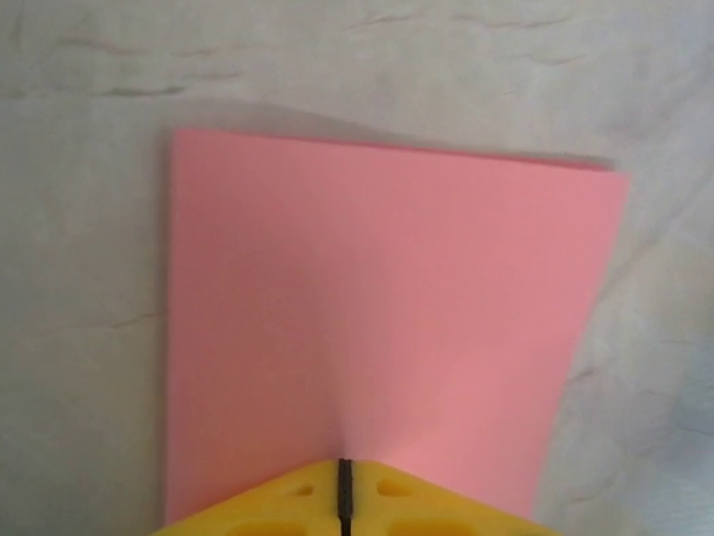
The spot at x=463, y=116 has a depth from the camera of 3.6 inches.
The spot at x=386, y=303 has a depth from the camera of 3.5 inches.
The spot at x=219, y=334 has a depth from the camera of 2.9 inches.
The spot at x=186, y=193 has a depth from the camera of 2.6 inches.
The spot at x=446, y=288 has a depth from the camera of 3.8 inches.
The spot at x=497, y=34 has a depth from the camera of 3.6 inches.
